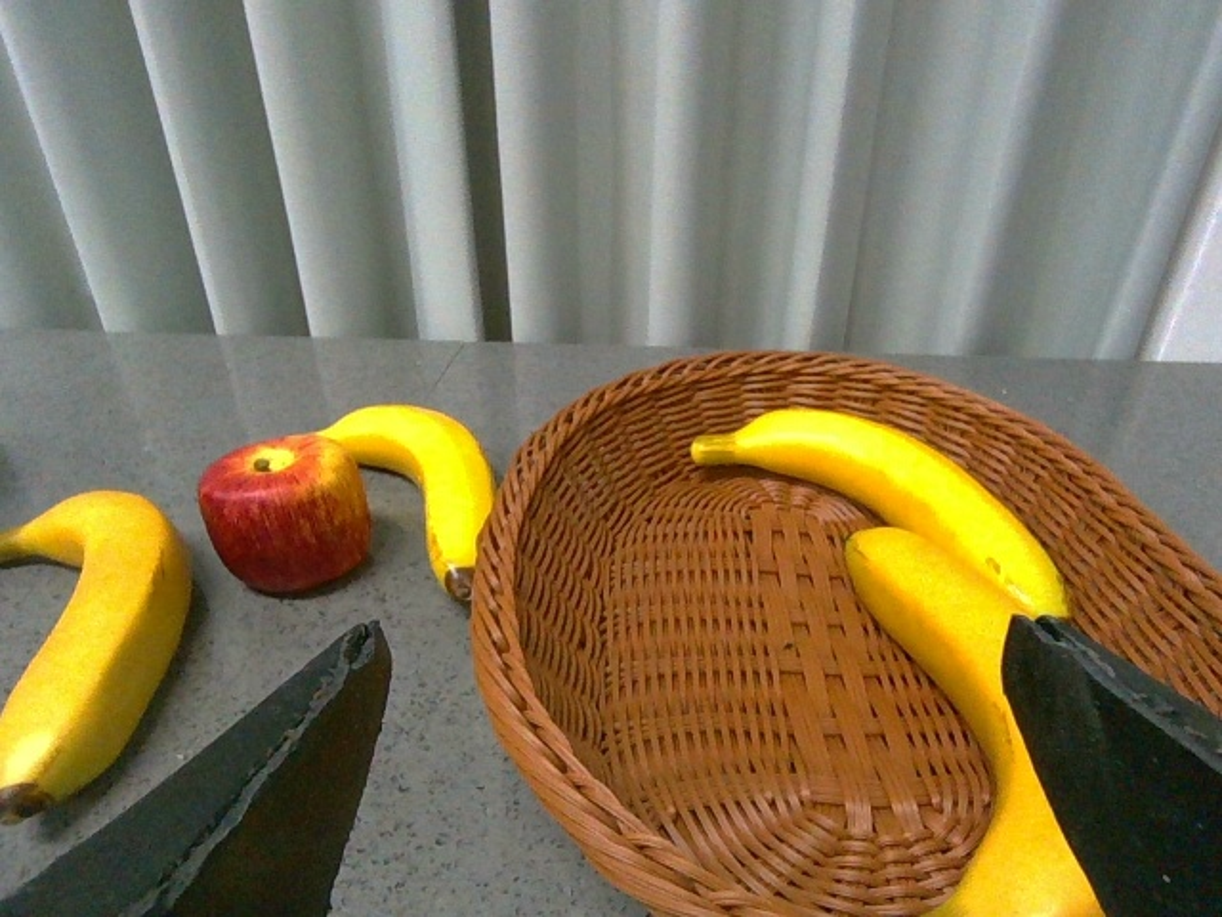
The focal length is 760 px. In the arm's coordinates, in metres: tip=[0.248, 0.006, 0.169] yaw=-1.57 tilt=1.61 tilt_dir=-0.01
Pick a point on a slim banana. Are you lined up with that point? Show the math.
Slim banana: pixel (898, 480)
Going straight down, the gripper lands: below the picture
Gap right in the picture ≈ 0.125 m
Gap up in the picture ≈ 0.236 m
Picture right, in the arm's axes = (cos(yaw), sin(yaw)) = (cos(-1.57), sin(-1.57)) = (0.001, -1.000)
Picture up, in the arm's axes = (-sin(yaw), cos(yaw)) = (1.000, 0.001)
Move = gap right × picture right + gap up × picture up = 0.125 × (0.001, -1.000) + 0.236 × (1.000, 0.001) = (0.236, -0.125) m
New position = tip + move = (0.248, 0.006) + (0.236, -0.125) = (0.484, -0.119) m
Distance to move = √(0.236² + (-0.125)²) = 0.267 m
Lined up (within 0.02 m)? 0.267 ≥ 0.02, so no
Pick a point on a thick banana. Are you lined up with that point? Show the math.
Thick banana: pixel (965, 660)
Going straight down, the gripper lands: below the picture
Gap right in the picture ≈ 0.113 m
Gap up in the picture ≈ 0.124 m
Picture right, in the arm's axes = (cos(yaw), sin(yaw)) = (cos(-1.57), sin(-1.57)) = (0.001, -1.000)
Picture up, in the arm's axes = (-sin(yaw), cos(yaw)) = (1.000, 0.001)
Move = gap right × picture right + gap up × picture up = 0.113 × (0.001, -1.000) + 0.124 × (1.000, 0.001) = (0.124, -0.113) m
New position = tip + move = (0.248, 0.006) + (0.124, -0.113) = (0.372, -0.107) m
Distance to move = √(0.124² + (-0.113)²) = 0.168 m
Lined up (within 0.02 m)? 0.168 ≥ 0.02, so no
